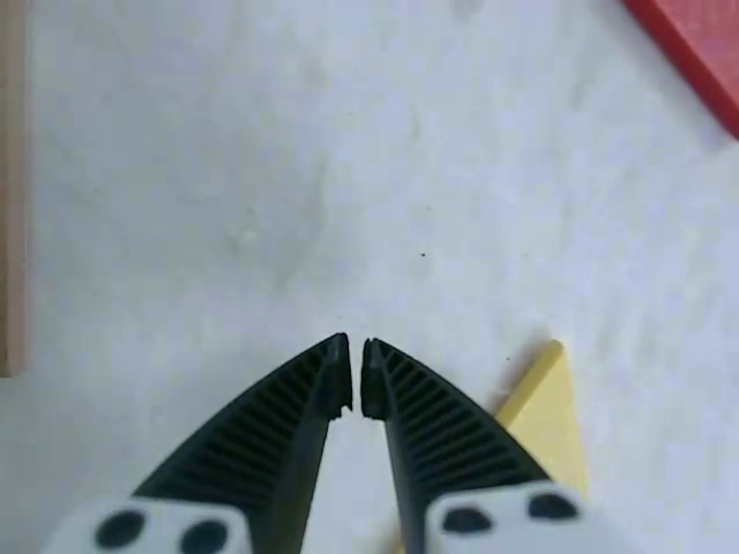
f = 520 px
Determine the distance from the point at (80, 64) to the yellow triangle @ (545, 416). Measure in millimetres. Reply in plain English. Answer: The direct distance between the point at (80, 64) and the yellow triangle @ (545, 416) works out to 167 mm.
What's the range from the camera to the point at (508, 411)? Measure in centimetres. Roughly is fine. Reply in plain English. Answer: In camera coordinates, the point at (508, 411) has a depth of 16 cm.
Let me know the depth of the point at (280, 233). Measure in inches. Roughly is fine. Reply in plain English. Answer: Seen from the camera, the point at (280, 233) lies at a depth of 6 in.
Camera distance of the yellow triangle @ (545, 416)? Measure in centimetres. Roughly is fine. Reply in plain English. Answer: The range from the camera to the yellow triangle @ (545, 416) is 16 cm.
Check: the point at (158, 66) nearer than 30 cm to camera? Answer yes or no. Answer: Yes
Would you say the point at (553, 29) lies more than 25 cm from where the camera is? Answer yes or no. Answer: No
